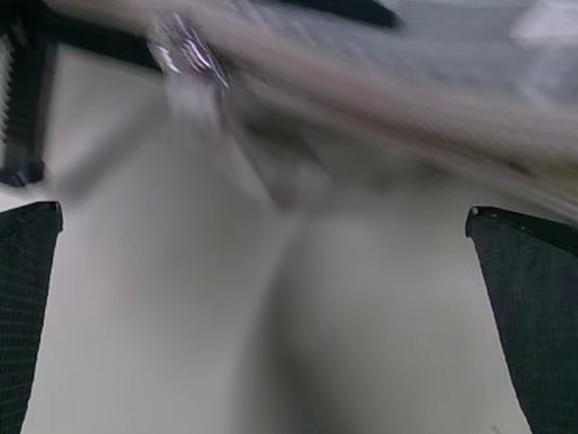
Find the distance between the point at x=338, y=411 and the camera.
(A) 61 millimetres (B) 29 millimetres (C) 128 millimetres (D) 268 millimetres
(C) 128 millimetres
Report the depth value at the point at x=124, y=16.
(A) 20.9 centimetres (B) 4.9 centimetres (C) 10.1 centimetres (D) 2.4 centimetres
(C) 10.1 centimetres
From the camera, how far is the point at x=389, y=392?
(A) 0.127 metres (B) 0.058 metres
(A) 0.127 metres
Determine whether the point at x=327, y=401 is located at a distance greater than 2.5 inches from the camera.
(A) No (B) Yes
(B) Yes
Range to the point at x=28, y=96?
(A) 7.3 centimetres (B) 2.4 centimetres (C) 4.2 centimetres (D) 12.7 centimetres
(D) 12.7 centimetres
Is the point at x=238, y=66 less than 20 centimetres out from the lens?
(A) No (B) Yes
(B) Yes
